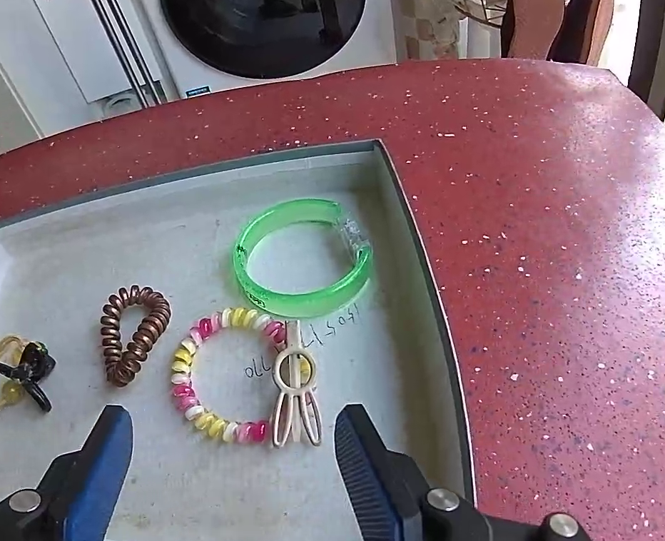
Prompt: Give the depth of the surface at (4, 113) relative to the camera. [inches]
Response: 28.3 in, roughly.

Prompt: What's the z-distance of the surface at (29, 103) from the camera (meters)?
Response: The depth is 0.754 m.

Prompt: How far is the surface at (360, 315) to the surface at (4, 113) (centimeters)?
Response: I get 95.0 cm.

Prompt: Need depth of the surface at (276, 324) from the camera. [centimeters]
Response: Around 20.5 cm.

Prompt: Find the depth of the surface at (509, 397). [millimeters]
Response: Close to 188 mm.

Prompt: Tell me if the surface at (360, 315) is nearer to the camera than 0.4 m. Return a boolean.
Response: true

